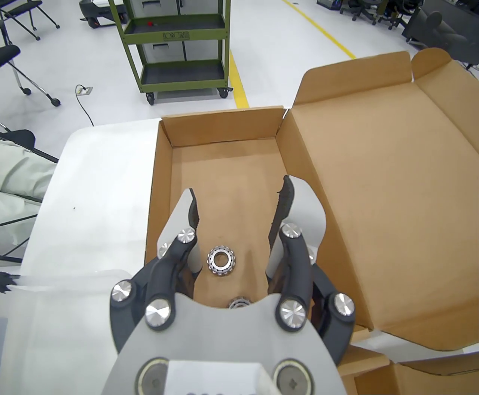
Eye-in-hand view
The large bearing seen at <220, 271> and the green cart seen at <180, 39> sit about 134 cm from each other.
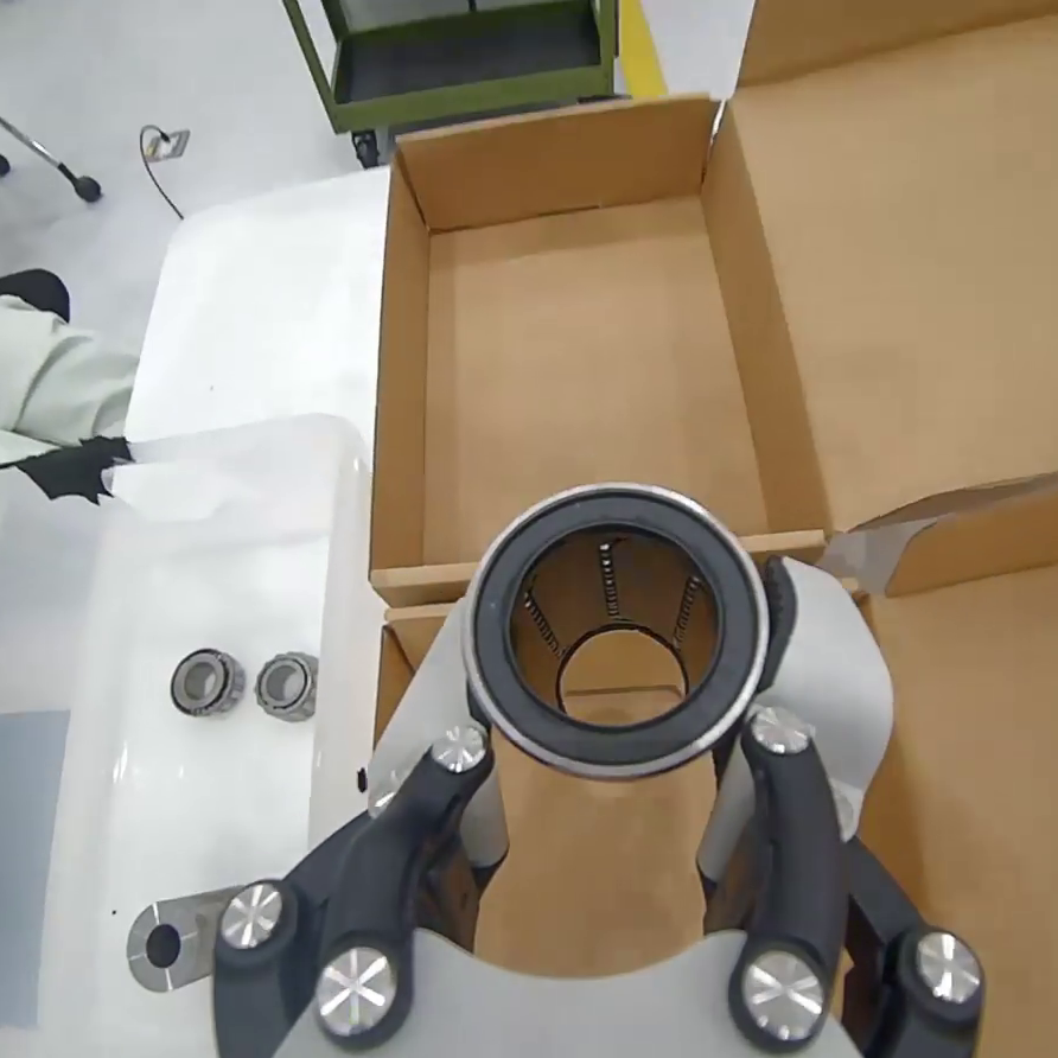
The hollow cylindrical bearing seen at <205, 680> and the green metal cart seen at <458, 58> sit about 160 cm from each other.
